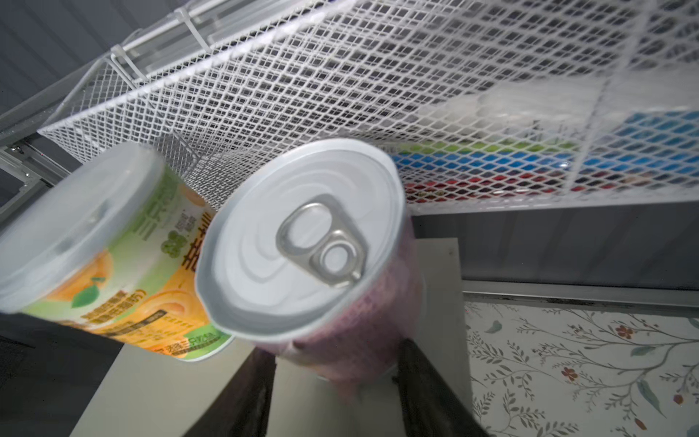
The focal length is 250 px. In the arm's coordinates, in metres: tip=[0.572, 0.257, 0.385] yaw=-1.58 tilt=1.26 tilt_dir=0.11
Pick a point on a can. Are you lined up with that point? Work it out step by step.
Can: at (100, 249)
Going straight down, the gripper lands at: (333, 353)
Gap right in the picture ≈ -0.063 m
Gap up in the picture ≈ 0.021 m
Picture right, in the arm's axes = (cos(yaw), sin(yaw)) = (cos(-1.58), sin(-1.58)) = (-0.009, -1.000)
Picture up, in the arm's axes = (-sin(yaw), cos(yaw)) = (1.000, -0.009)
Move = gap right × picture right + gap up × picture up = -0.063 × (-0.009, -1.000) + 0.021 × (1.000, -0.009) = (0.022, 0.063) m
Target = tip + move = (0.572, 0.257) + (0.022, 0.063) = (0.594, 0.320) m
Distance to move = √(0.022² + 0.063²) = 0.067 m
Lined up (within 0.02 m)? 0.067 ≥ 0.02, so no
